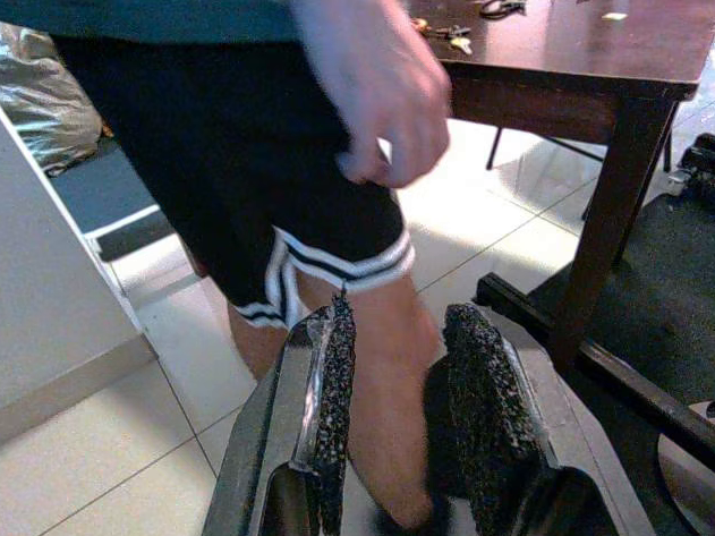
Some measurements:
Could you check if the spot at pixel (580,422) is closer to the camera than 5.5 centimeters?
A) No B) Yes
A) No
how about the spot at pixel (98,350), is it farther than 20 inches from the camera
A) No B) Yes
B) Yes
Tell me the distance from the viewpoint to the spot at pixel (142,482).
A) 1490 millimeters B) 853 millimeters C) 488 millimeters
B) 853 millimeters
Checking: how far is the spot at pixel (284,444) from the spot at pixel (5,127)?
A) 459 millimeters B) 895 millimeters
B) 895 millimeters
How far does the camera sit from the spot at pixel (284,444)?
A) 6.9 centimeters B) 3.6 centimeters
A) 6.9 centimeters
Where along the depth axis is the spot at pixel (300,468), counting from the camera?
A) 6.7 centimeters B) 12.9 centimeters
A) 6.7 centimeters
